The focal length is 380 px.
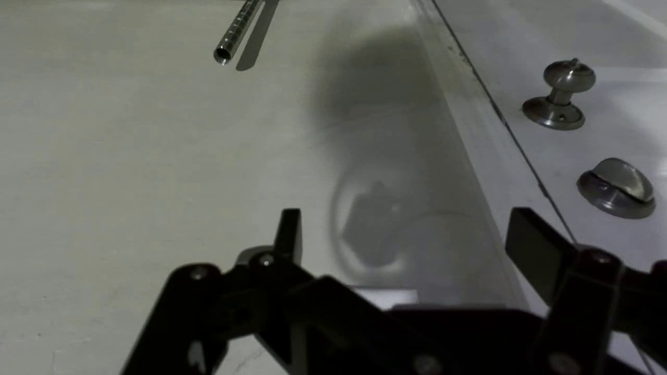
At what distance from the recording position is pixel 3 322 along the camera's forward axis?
24.8 centimetres

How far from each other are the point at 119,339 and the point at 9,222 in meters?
0.164

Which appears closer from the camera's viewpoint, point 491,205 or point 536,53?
point 491,205

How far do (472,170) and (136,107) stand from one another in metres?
0.380

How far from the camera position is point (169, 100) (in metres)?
0.458

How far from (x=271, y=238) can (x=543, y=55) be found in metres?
0.541

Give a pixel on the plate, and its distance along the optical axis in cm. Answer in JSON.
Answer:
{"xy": [387, 297], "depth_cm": 25.9}

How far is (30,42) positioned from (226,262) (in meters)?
0.545

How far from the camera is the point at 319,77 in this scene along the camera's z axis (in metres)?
0.509

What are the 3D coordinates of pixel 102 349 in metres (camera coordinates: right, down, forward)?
(-0.143, 0.099, 0.235)

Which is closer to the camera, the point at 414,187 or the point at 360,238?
the point at 360,238

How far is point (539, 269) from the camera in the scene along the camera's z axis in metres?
0.137

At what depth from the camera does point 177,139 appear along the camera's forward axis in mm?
400

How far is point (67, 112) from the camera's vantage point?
434 mm

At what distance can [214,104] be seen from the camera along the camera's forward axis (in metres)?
0.454

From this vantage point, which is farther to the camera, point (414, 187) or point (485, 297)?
point (414, 187)

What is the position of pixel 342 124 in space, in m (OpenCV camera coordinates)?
(0.007, -0.072, 0.427)

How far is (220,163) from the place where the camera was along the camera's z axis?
370 mm
